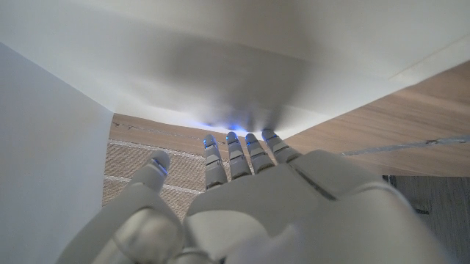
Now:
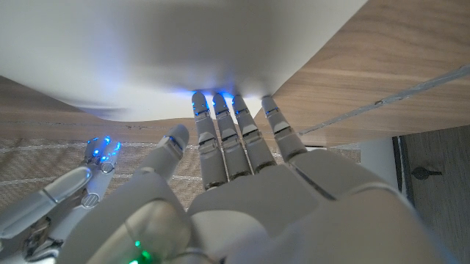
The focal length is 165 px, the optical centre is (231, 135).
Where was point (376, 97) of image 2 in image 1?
[433, 136]
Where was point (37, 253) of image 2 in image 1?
out of view
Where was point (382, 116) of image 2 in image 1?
[416, 157]
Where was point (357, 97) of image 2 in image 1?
[411, 132]
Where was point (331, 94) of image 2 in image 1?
[382, 125]
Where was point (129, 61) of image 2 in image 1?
[132, 30]
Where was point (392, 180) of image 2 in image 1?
hidden
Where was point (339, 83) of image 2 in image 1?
[407, 112]
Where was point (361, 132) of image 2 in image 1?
[377, 168]
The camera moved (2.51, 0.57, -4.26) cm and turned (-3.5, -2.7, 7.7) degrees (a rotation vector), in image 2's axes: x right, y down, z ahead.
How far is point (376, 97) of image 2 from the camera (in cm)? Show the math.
Match in image 1: (433, 136)
Lens distortion: small
With the camera's turn undone = (433, 136) rotated by (3.5, 2.7, -7.7) degrees = (453, 96)
Parallax in x = 453 − 376 = 77 px
Pixels from centre = 453 − 231 = 222 px
Depth = (focal length × move right − pixels from centre × move ahead) ÷ parallax = (165 × 2.51 − 222 × (-4.26)) ÷ 77 = (414.15 − (-945.72)) ÷ 77 = 1359.87 ÷ 77 = 17.7 cm
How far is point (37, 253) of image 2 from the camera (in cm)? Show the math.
Match in image 1: out of view, so can't triangulate
Depth by eye ≈ 15.3 cm
